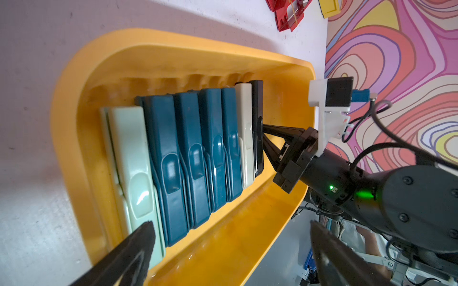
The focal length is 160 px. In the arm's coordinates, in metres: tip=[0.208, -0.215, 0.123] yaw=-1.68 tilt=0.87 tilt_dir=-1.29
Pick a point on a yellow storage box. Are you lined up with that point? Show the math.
Yellow storage box: at (217, 248)
Going straight down, the gripper lands at: (167, 189)
Offset right in the picture ≈ 0.069 m
Offset up in the picture ≈ -0.110 m
Picture right, in the arm's axes = (cos(yaw), sin(yaw)) = (cos(-1.68), sin(-1.68)) = (-0.109, -0.994)
Picture up, in the arm's axes = (-sin(yaw), cos(yaw)) = (0.994, -0.109)
Move = offset right × picture right + offset up × picture up = 0.069 × (-0.109, -0.994) + (-0.110) × (0.994, -0.109) = (-0.117, -0.057) m
Goal = tip + move = (0.208, -0.215) + (-0.117, -0.057) = (0.091, -0.272) m
Distance to move = √((-0.117)² + (-0.057)²) = 0.130 m
Lined up (within 0.02 m)? 0.130 ≥ 0.02, so no
